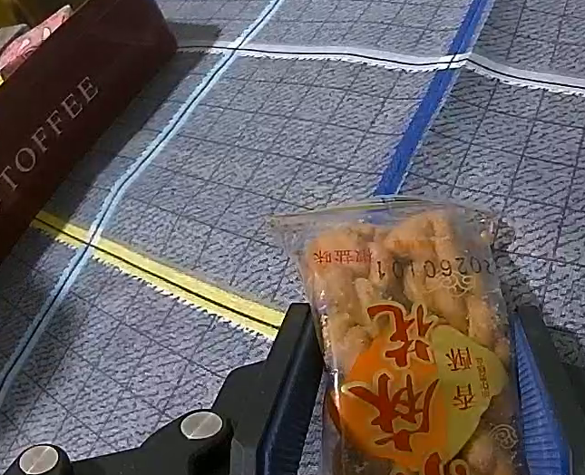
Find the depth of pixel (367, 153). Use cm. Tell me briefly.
Somewhere near 17.5 cm.

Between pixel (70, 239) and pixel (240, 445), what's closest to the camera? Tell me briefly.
It's pixel (240, 445).

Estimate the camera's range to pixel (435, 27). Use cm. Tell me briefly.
20.3 cm.

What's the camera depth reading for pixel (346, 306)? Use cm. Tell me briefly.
Pixel (346, 306) sits about 11.3 cm away.

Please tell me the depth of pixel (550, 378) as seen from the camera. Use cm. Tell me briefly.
Its depth is about 8.9 cm.

